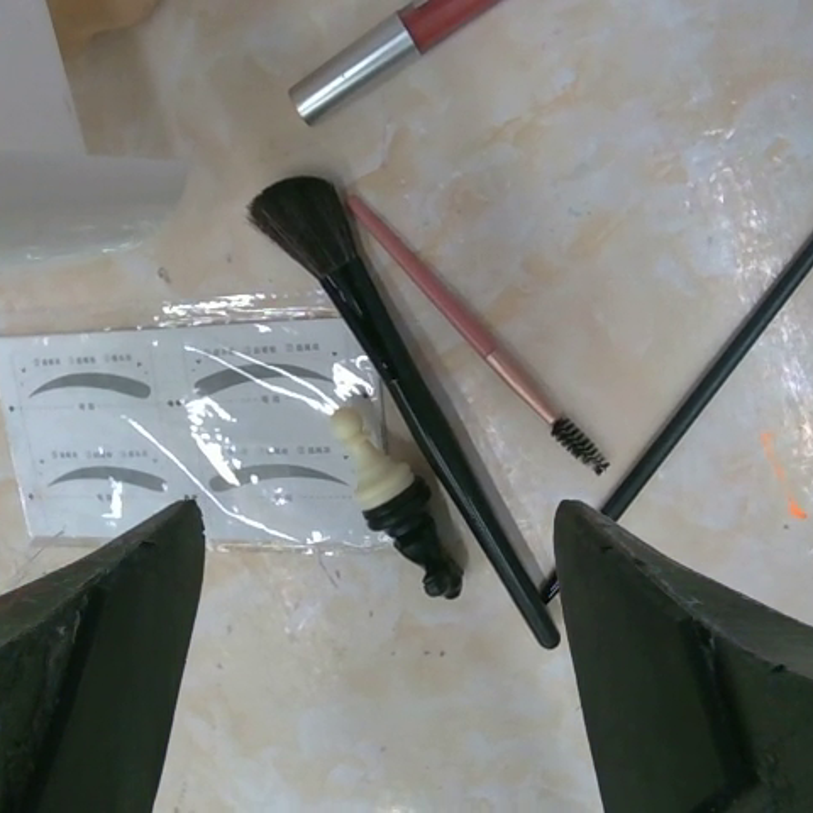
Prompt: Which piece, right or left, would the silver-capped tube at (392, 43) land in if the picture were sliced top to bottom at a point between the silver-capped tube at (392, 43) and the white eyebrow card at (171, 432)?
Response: right

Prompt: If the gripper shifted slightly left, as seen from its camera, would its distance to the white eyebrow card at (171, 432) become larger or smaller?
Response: smaller

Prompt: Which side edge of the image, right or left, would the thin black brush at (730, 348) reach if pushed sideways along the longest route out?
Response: left

